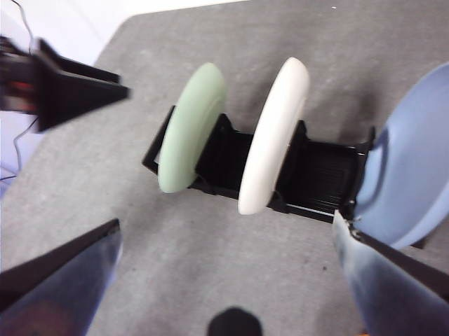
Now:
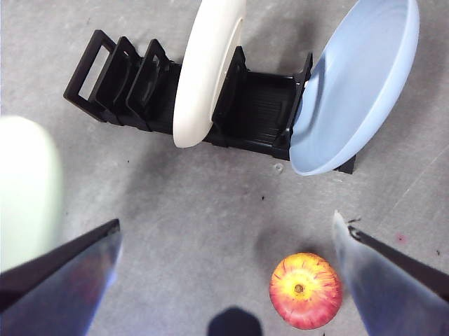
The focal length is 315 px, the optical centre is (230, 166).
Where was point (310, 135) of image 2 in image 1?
[375, 206]
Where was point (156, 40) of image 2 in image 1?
[224, 114]
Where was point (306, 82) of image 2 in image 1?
[369, 153]
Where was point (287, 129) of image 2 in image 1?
[352, 201]
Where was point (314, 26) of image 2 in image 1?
[375, 98]
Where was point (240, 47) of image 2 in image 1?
[302, 121]
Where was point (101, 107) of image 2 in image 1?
hidden
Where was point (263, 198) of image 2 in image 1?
[325, 269]
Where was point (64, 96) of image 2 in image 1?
[142, 161]
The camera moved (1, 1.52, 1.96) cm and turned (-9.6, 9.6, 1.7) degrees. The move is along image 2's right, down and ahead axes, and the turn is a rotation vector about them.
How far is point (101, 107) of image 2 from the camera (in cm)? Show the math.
Match in image 1: hidden, so can't triangulate
Depth ~ 47.4 cm
